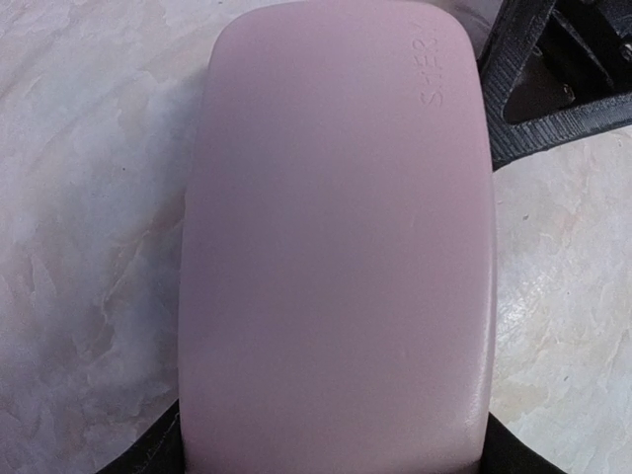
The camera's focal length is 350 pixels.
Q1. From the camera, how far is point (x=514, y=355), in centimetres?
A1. About 10.5 cm.

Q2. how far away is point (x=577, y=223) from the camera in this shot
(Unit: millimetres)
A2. I'd say 114 mm.

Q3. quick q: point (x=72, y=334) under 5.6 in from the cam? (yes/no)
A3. yes

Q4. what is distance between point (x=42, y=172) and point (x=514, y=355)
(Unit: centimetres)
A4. Best guess: 19.7 cm.

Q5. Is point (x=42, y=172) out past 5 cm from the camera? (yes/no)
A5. yes

